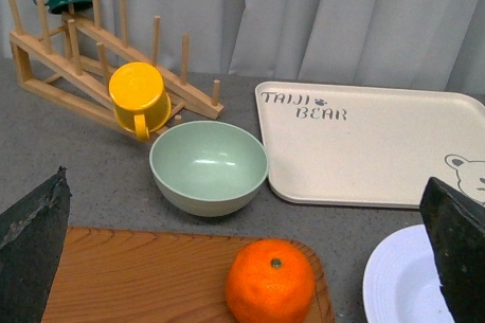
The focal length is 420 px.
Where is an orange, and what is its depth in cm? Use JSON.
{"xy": [269, 286], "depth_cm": 32.8}
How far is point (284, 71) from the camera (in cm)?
76.1
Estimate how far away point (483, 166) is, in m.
0.586
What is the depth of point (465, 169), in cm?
57.7
